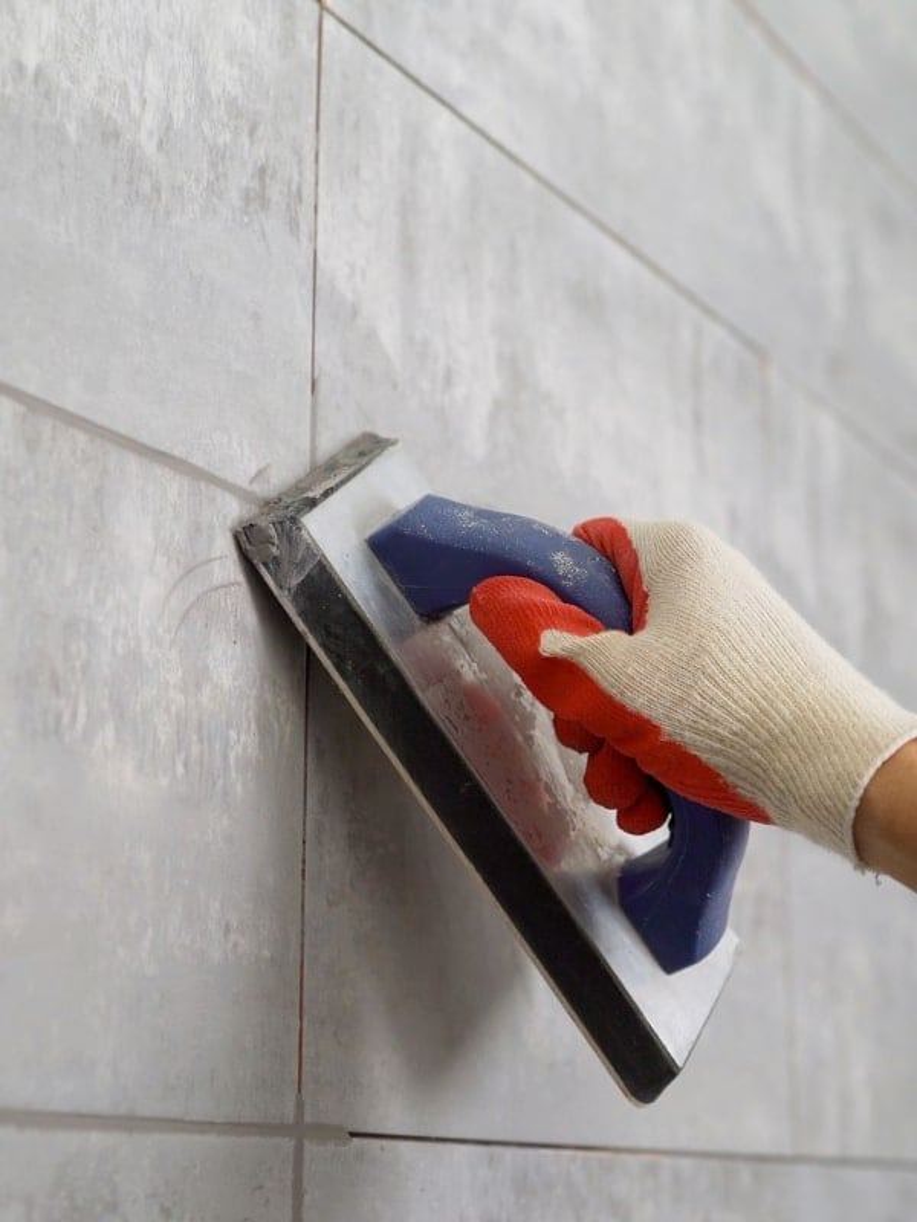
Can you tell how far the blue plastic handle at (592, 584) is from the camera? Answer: 73.2 cm
